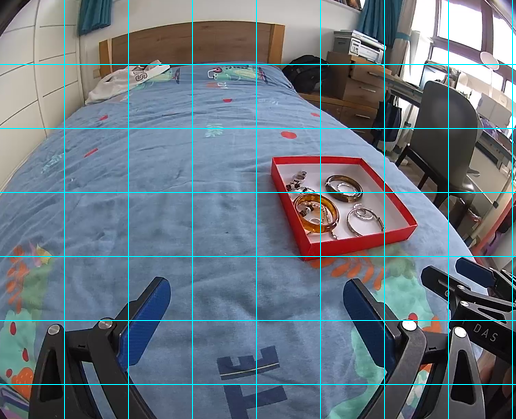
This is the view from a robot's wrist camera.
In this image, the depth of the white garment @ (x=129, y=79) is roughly 99 centimetres.
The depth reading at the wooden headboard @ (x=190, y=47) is 125 centimetres.
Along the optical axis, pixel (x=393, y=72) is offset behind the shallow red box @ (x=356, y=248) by 106 centimetres.
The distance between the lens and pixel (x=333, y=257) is 26 centimetres.
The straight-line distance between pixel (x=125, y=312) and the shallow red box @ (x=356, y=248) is 28 centimetres.
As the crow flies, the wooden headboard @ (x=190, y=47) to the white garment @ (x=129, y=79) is 60 centimetres.
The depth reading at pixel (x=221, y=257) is 25 centimetres.
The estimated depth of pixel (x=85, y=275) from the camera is 21 centimetres.
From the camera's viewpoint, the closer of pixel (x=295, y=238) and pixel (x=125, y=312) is pixel (x=125, y=312).
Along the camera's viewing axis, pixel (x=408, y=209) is 35 centimetres out.
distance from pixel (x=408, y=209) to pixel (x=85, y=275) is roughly 57 centimetres
